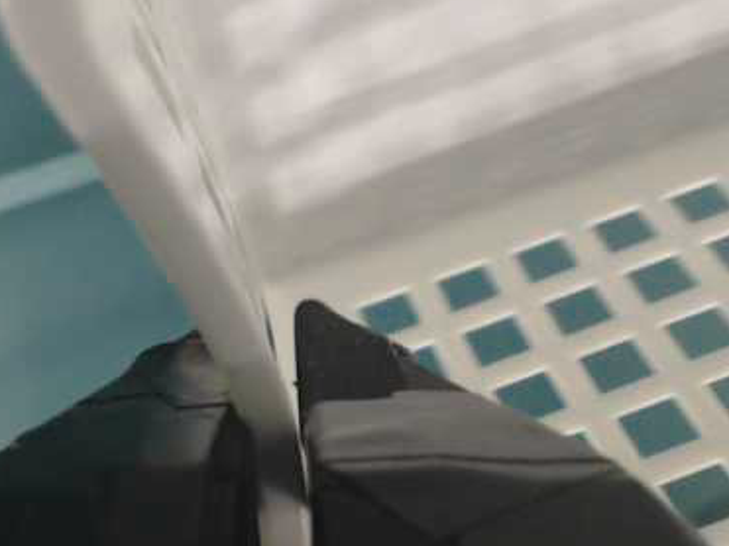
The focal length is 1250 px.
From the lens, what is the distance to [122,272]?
0.50 metres

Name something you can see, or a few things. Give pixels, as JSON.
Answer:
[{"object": "thin wall", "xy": [185, 167]}]

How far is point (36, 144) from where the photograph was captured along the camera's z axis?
46.3 centimetres

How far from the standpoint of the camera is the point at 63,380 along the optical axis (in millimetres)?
510

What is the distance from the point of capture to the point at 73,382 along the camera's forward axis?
51.1 centimetres

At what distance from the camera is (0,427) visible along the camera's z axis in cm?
51.3
